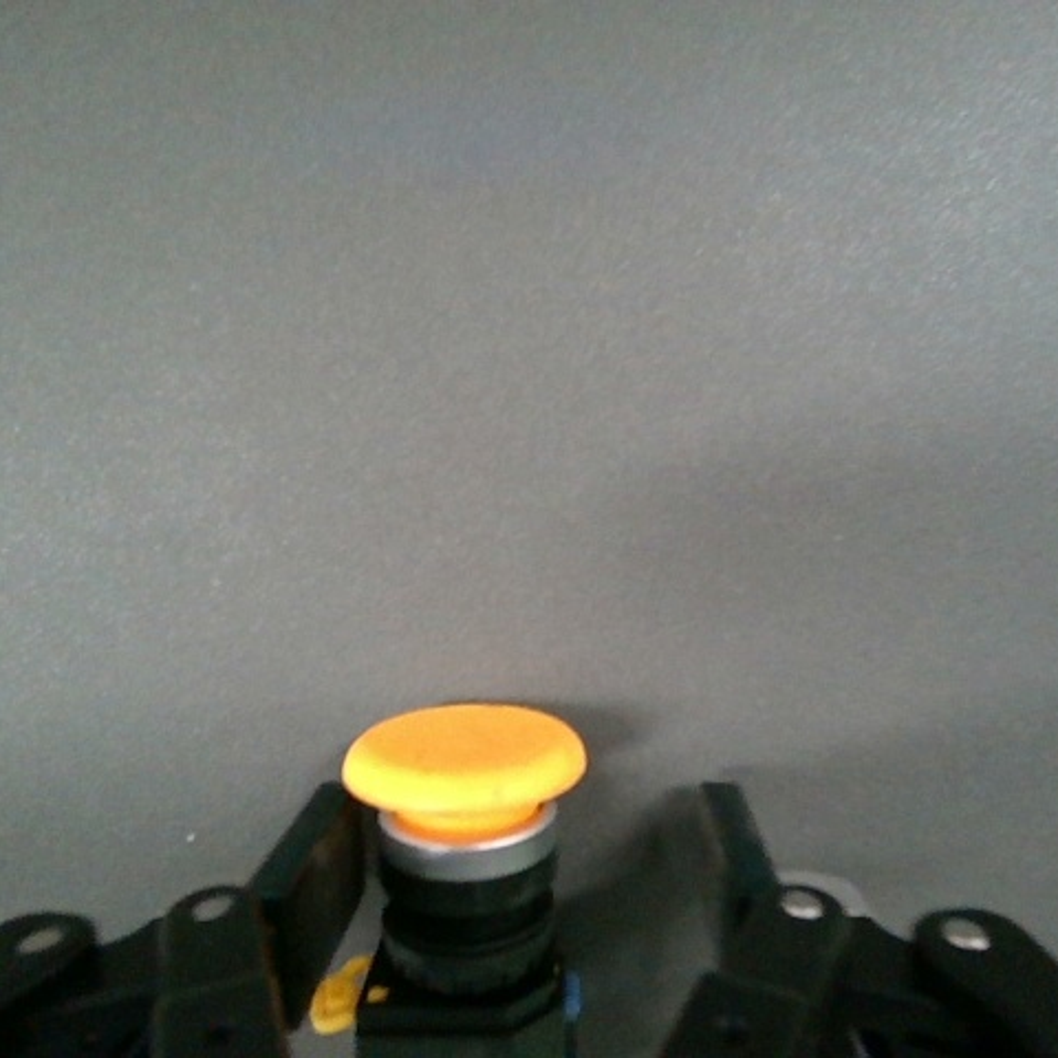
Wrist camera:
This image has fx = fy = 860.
1. Do you know how wide the yellow-capped button is?
Approx. 3.9 cm.
2. How far away from the viewer does the yellow-capped button sit?
Approx. 13.5 cm.
